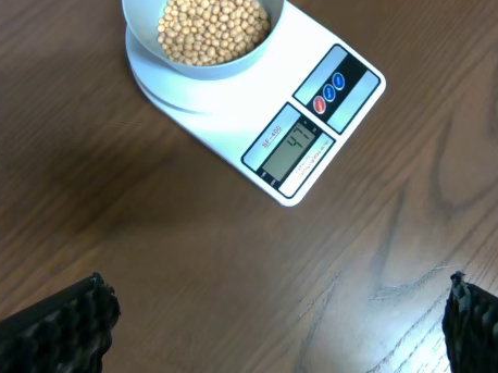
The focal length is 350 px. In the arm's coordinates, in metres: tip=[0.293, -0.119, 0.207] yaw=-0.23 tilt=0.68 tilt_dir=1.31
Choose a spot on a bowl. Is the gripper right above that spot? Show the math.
Bowl: at (144, 7)
Where the gripper would land: (275, 271)
Error right in the picture ≈ -0.105 m
Error up in the picture ≈ 0.200 m
Picture right, in the arm's axes = (cos(yaw), sin(yaw)) = (cos(-0.23), sin(-0.23)) = (0.974, -0.228)
Picture up, in the arm's axes = (-sin(yaw), cos(yaw)) = (0.228, 0.974)
Move = error right · picture right + error up · picture up = -0.105 · (0.974, -0.228) + 0.200 · (0.228, 0.974) = (-0.057, 0.219) m
Goal = tip + move = (0.293, -0.119) + (-0.057, 0.219) = (0.236, 0.100) m
Length of the move = √((-0.057)² + 0.219²) = 0.226 m
Lined up (within 0.02 m)? 0.226 ≥ 0.02, so no
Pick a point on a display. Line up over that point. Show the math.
Display: at (291, 149)
Where the gripper would land: (275, 271)
Error right in the picture ≈ 0.013 m
Error up in the picture ≈ 0.103 m
Picture right, in the arm's axes = (cos(yaw), sin(yaw)) = (cos(-0.23), sin(-0.23)) = (0.974, -0.228)
Picture up, in the arm's axes = (-sin(yaw), cos(yaw)) = (0.228, 0.974)
Move = error right · picture right + error up · picture up = 0.013 · (0.974, -0.228) + 0.103 · (0.228, 0.974) = (0.036, 0.097) m
Goal = tip + move = (0.293, -0.119) + (0.036, 0.097) = (0.329, -0.022) m
Length of the move = √(0.036² + 0.097²) = 0.103 m
Already lined up (within 0.02 m)? 0.103 ≥ 0.02, so no
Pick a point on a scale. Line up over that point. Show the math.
Scale: at (274, 116)
Where the gripper would land: (275, 271)
Error right in the picture ≈ -0.003 m
Error up in the picture ≈ 0.131 m
Picture right, in the arm's axes = (cos(yaw), sin(yaw)) = (cos(-0.23), sin(-0.23)) = (0.974, -0.228)
Picture up, in the arm's axes = (-sin(yaw), cos(yaw)) = (0.228, 0.974)
Move = error right · picture right + error up · picture up = -0.003 · (0.974, -0.228) + 0.131 · (0.228, 0.974) = (0.027, 0.128) m
Goal = tip + move = (0.293, -0.119) + (0.027, 0.128) = (0.320, 0.009) m
Length of the move = √(0.027² + 0.128²) = 0.131 m
Already lined up (within 0.02 m)? 0.131 ≥ 0.02, so no
